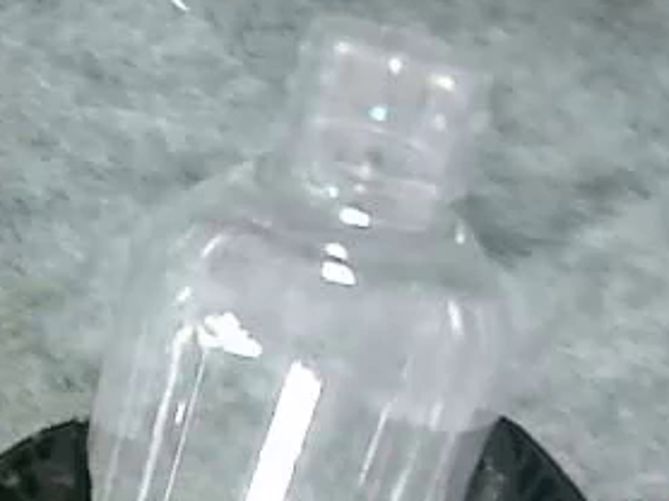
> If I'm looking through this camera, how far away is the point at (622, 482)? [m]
roughly 0.208 m
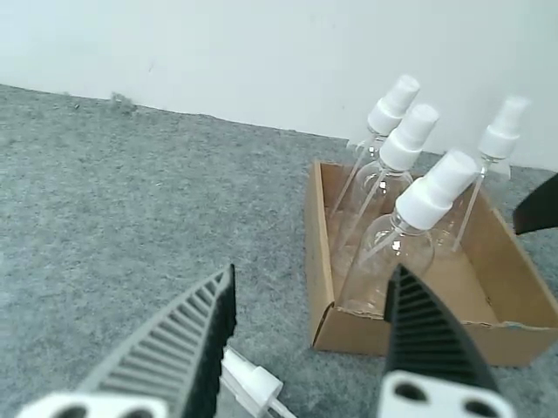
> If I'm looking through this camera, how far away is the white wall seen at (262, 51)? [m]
roughly 0.506 m
